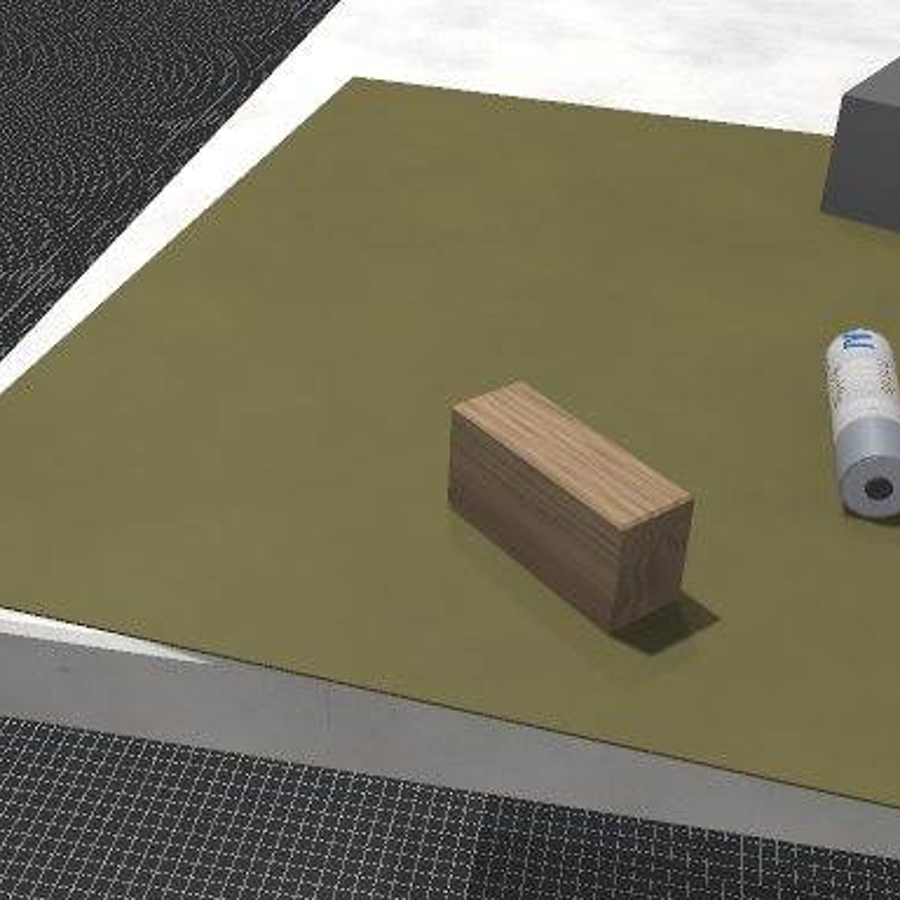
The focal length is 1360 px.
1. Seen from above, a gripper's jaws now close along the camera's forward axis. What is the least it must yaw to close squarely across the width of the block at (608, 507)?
53 degrees.
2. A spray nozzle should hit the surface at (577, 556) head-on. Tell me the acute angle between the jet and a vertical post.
90 degrees.
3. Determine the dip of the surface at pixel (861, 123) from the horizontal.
90 degrees.
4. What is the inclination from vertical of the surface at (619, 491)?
90 degrees.
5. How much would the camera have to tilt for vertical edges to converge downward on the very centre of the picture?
57 degrees.
